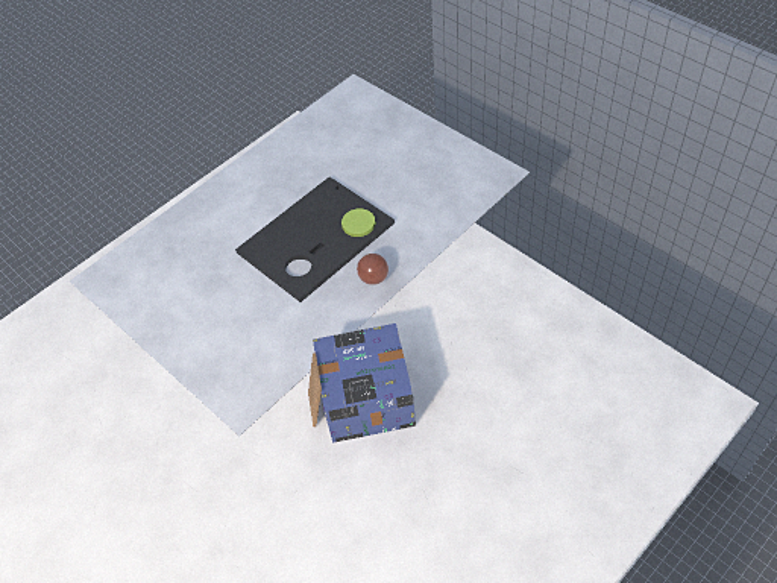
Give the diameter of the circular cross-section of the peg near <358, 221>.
Roughly 0.048 m

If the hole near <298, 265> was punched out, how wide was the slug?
Roughly 0.037 m

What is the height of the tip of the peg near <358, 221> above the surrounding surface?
Roughly 0.007 m

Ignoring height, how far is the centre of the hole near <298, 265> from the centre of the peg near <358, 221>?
Roughly 0.109 m

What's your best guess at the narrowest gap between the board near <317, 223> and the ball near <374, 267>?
Roughly 0.028 m

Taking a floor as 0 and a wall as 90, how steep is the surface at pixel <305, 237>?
Roughly 0 deg

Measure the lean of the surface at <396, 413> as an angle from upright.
Roughly 0 deg

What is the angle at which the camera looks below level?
Roughly 53 deg

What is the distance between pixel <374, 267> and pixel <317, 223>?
Roughly 0.142 m

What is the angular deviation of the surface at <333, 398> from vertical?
Roughly 90 deg

